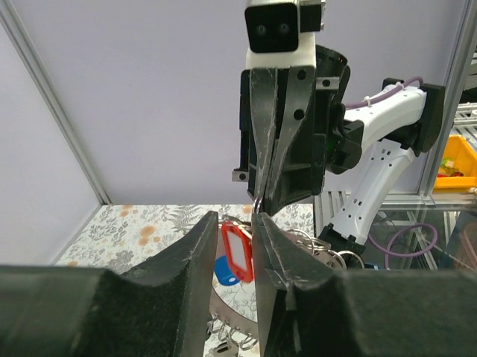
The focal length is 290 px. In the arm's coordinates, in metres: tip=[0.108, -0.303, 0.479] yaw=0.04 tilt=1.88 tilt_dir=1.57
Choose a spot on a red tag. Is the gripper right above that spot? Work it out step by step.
Red tag: pixel (237, 245)
Spot straight below the gripper: (240, 260)
Offset right in the picture ≈ -0.002 m
Offset up in the picture ≈ 0.008 m
Picture right, in the arm's axes = (cos(yaw), sin(yaw)) = (cos(0.04), sin(0.04)) = (0.999, 0.040)
Picture up, in the arm's axes = (-sin(yaw), cos(yaw)) = (-0.040, 0.999)
Move = offset right × picture right + offset up × picture up = -0.002 × (0.999, 0.040) + 0.008 × (-0.040, 0.999) = (-0.002, 0.008) m
Goal = tip + move = (0.108, -0.303) + (-0.002, 0.008) = (0.106, -0.295) m
Length of the move = √((-0.002)² + 0.008²) = 0.008 m
Lined up (within 0.02 m)? 0.008 < 0.02, so yes
